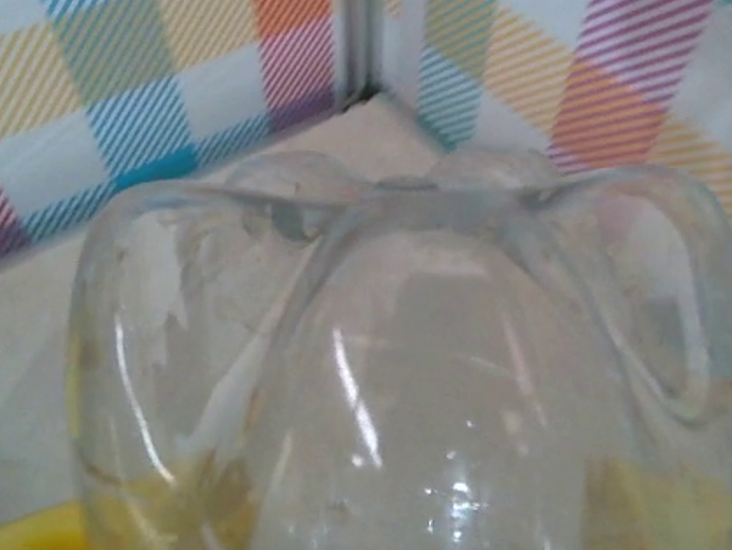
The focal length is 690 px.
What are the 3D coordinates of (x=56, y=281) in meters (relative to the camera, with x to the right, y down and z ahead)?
(-0.254, 0.004, 0.582)

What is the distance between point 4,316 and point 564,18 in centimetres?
49.4

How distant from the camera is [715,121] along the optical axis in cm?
43.8

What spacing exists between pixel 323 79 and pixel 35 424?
1.473ft

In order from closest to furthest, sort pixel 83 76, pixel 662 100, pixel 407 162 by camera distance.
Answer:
pixel 662 100
pixel 83 76
pixel 407 162

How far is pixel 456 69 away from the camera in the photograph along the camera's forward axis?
0.640 meters

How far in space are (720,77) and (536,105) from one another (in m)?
0.175

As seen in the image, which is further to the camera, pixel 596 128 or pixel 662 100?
pixel 596 128

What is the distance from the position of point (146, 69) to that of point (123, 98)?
34 millimetres

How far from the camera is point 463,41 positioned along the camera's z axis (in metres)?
0.612

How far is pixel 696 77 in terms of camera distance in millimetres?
435

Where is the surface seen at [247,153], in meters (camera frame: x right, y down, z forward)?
(-0.125, -0.131, 0.739)

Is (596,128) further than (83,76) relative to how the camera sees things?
No

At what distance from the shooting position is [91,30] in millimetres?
558

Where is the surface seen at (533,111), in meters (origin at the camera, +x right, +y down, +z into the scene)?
(0.145, -0.142, 0.581)

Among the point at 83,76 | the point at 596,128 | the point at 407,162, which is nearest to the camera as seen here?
the point at 596,128

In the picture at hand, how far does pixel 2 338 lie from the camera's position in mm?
548

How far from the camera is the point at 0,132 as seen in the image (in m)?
0.572

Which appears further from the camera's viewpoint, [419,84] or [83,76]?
[419,84]

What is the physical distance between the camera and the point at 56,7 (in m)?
0.529

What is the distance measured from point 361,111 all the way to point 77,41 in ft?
0.915

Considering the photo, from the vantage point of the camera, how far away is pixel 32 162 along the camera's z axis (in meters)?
0.610

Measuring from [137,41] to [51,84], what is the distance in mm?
79
